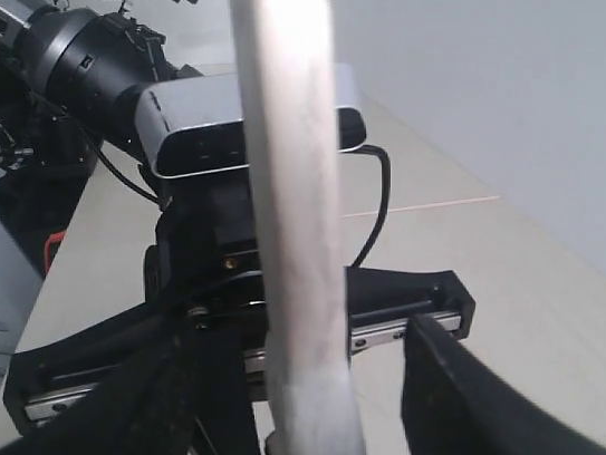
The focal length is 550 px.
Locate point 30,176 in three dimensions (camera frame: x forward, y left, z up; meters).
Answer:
(1.148, 0.568, 0.106)

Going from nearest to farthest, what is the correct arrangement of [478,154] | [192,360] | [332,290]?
1. [332,290]
2. [192,360]
3. [478,154]

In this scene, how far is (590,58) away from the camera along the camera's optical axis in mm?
641

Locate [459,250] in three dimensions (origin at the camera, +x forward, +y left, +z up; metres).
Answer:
(0.748, -0.211, -0.031)

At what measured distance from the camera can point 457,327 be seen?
18.4 centimetres

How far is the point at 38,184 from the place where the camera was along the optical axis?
1.17 m

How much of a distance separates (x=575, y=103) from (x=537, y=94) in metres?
0.07

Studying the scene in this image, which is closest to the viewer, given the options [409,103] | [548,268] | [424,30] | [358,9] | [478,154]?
[548,268]

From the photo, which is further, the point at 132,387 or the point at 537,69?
the point at 537,69

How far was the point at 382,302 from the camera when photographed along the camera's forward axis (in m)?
0.18

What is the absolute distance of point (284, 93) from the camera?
73 millimetres

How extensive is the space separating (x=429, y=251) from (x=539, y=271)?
13.7 centimetres

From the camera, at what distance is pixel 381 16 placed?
1258 mm

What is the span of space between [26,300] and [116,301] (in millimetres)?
754

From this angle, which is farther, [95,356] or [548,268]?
[548,268]

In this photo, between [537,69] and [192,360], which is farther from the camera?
[537,69]

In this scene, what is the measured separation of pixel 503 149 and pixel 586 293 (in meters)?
0.28

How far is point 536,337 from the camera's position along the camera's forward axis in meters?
0.59

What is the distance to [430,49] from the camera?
1038mm

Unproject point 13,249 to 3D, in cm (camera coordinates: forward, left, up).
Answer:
(130.5, 68.1, -5.0)

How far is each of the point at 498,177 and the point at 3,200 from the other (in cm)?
104.5

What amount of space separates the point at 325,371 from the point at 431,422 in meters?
0.02

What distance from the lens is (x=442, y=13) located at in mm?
968
